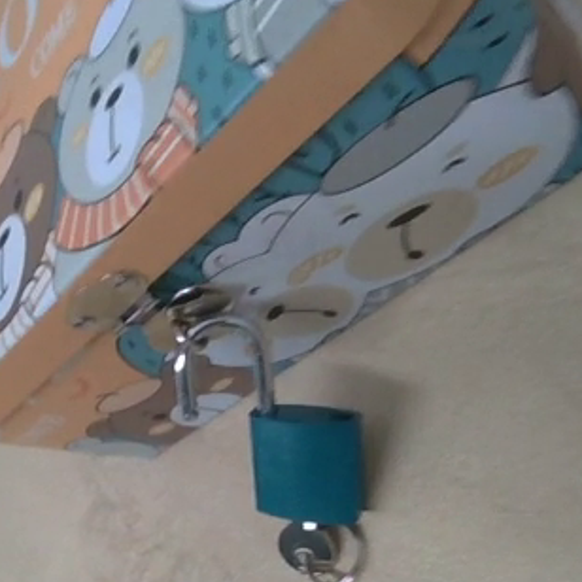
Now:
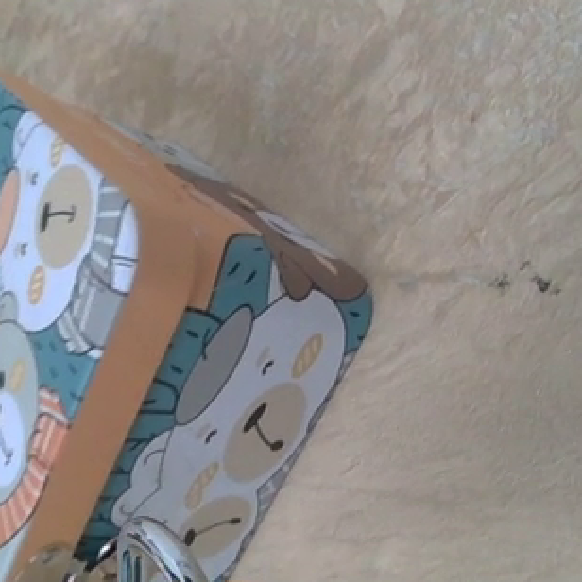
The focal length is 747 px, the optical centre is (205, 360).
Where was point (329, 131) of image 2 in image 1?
out of view
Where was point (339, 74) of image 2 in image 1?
out of view
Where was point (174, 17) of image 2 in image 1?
out of view
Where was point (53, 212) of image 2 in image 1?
out of view
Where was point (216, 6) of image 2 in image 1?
out of view
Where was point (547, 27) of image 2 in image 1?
out of view
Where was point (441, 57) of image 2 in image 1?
out of view
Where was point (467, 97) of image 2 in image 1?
out of view
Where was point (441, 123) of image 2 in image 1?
out of view
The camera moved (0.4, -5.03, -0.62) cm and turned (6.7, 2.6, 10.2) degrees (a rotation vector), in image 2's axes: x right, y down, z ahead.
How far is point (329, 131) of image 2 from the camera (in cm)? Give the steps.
Same point in image 1: out of view, so can't triangulate
Estimated depth ≈ 20.2 cm
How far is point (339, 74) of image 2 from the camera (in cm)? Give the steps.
Same point in image 1: out of view, so can't triangulate
Estimated depth ≈ 20.1 cm
